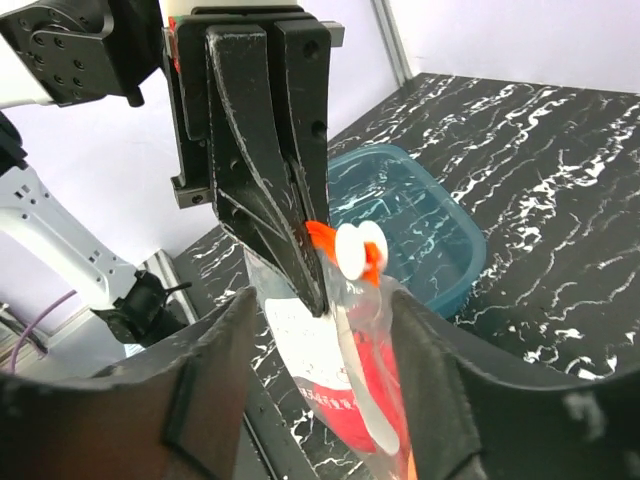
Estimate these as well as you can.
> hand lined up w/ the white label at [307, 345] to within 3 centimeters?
No.
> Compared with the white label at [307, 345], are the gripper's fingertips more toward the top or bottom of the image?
Top.
